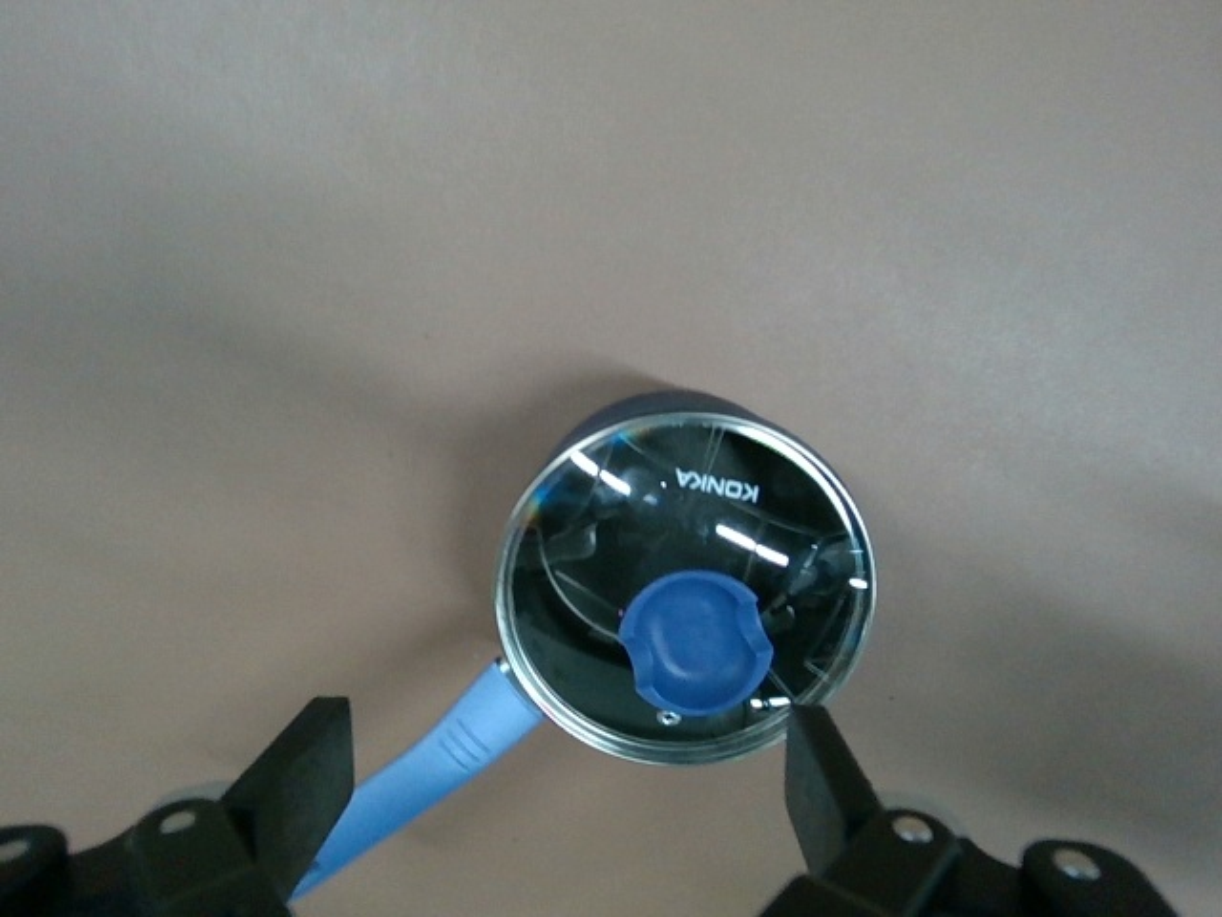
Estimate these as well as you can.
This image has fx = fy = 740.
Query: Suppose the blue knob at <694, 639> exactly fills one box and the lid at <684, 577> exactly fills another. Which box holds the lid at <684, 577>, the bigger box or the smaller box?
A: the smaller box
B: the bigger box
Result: B: the bigger box
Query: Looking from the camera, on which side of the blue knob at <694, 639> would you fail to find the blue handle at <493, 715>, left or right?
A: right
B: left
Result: A: right
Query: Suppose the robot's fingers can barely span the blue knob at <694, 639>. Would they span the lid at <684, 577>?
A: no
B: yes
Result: A: no
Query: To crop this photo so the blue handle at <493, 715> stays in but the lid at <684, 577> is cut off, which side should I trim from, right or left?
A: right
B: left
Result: A: right
